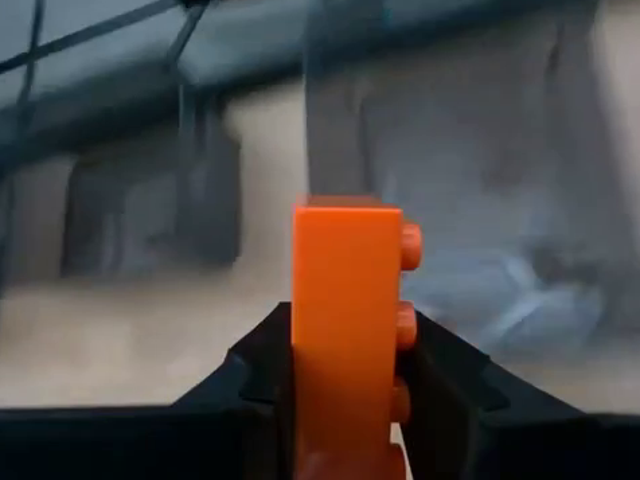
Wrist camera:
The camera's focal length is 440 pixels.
How far is point 184,328 located from the orange brick at pixel 346,336? Use cm. Answer: That's roughly 26.1 cm.
Estimate depth: the orange brick at pixel 346,336. Use cm. Answer: Roughly 8.0 cm from the viewpoint.
Point 10,293 and point 573,55: which of them is farther from the lens? Answer: I'd go with point 10,293.
Which of point 184,328 or point 92,215 is the shorter distance from the camera? Answer: Point 184,328 is closer to the camera.
What's the range from the camera to point 336,366? Use cm. Answer: That's 8.0 cm.
